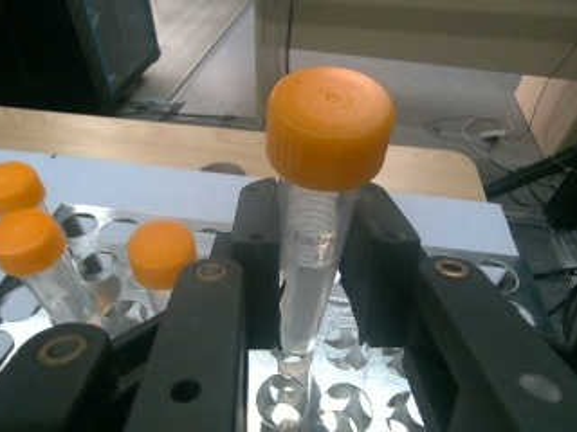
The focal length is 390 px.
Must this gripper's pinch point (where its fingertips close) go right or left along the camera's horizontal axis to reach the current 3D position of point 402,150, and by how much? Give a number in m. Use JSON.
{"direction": "right", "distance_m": 0.114}

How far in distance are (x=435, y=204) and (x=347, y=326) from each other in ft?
0.60

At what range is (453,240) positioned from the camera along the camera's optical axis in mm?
301

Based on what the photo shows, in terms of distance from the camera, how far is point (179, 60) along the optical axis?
2077 millimetres

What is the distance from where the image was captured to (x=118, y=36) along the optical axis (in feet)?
5.09

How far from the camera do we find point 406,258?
76 mm

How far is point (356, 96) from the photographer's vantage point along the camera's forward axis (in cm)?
5.7

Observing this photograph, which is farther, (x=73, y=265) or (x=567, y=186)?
(x=567, y=186)

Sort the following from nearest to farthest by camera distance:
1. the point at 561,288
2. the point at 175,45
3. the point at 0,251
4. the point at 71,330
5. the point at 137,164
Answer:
the point at 71,330, the point at 0,251, the point at 137,164, the point at 561,288, the point at 175,45

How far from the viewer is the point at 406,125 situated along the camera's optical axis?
5.582ft

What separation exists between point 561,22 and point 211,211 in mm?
1345

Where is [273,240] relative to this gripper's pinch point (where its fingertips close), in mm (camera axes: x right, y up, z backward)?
(-10, 2, 37)

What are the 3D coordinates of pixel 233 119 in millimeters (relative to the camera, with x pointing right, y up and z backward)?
(-236, 414, -1676)

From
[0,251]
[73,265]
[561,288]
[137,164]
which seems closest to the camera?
[0,251]

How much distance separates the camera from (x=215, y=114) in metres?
1.71

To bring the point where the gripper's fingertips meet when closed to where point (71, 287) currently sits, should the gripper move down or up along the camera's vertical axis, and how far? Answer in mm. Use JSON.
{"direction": "down", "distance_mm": 20}

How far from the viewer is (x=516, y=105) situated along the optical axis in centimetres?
187.1

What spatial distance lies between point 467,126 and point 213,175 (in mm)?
1647

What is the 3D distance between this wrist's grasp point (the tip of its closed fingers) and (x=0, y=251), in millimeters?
97

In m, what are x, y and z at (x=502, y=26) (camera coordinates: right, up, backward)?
(0.658, 0.587, -1.212)

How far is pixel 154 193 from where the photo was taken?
32.7cm

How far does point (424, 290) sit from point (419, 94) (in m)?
2.02

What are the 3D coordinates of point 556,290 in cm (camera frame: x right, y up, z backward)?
(78.2, -21.9, -115.3)

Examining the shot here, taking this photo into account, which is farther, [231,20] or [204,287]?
[231,20]

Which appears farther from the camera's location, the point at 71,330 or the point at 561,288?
the point at 561,288

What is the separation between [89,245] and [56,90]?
1480 mm
